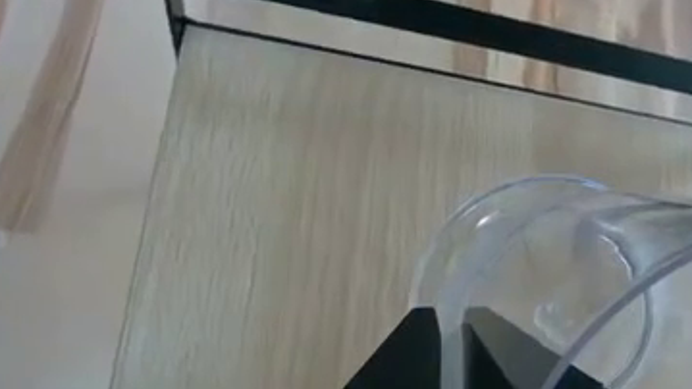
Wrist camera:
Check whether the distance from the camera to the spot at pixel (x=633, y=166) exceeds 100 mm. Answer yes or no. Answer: yes
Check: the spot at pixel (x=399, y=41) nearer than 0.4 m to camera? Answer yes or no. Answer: yes
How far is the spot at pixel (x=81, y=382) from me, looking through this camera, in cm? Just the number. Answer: 30.4
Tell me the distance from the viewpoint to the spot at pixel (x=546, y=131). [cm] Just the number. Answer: 21.0
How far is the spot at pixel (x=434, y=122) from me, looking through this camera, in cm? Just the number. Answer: 20.5
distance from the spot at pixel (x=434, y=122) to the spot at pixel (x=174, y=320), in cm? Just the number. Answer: 9.9
